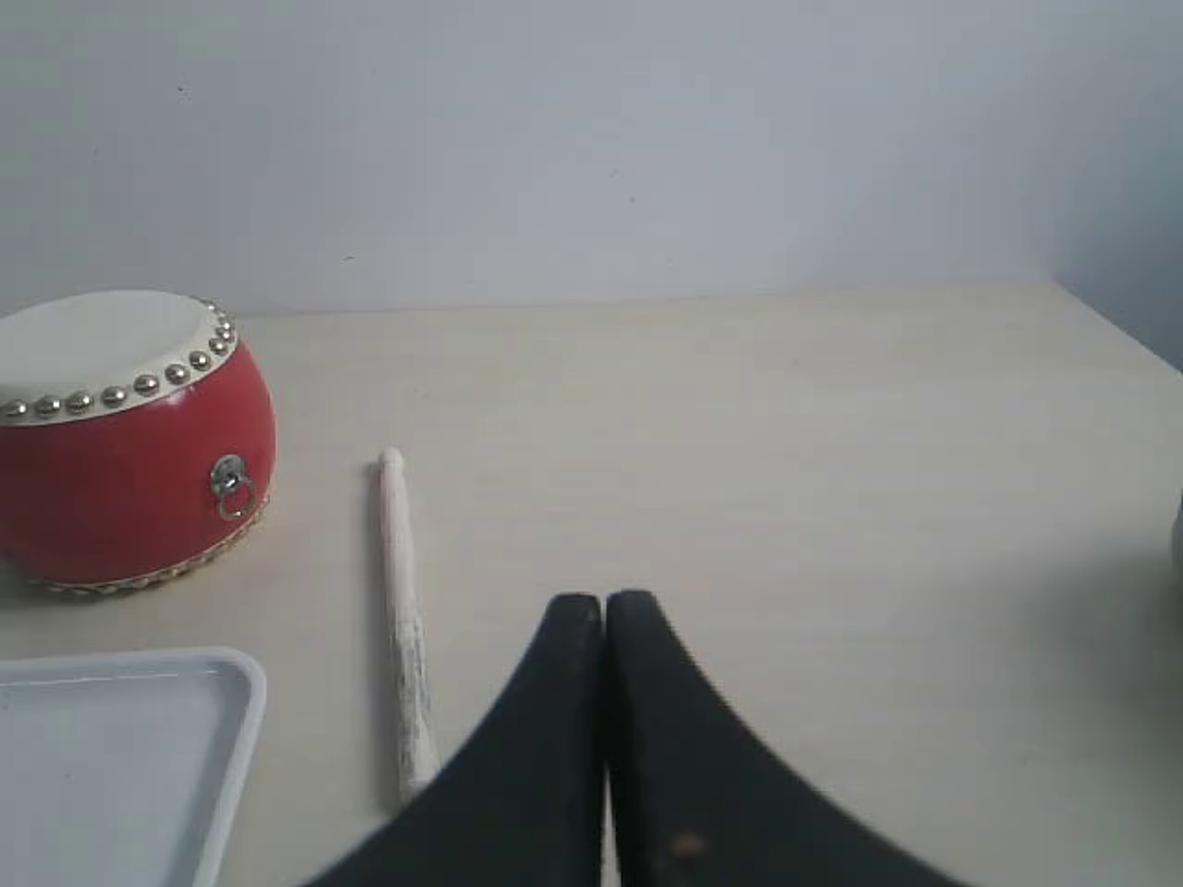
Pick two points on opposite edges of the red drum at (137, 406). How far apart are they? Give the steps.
True size ≈ 13.9 cm
Edges: (137, 291), (137, 588)
Apparent size = 588 − 291 = 297 px
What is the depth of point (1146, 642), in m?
0.386
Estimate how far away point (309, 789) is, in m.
0.318
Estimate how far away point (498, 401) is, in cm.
54.8
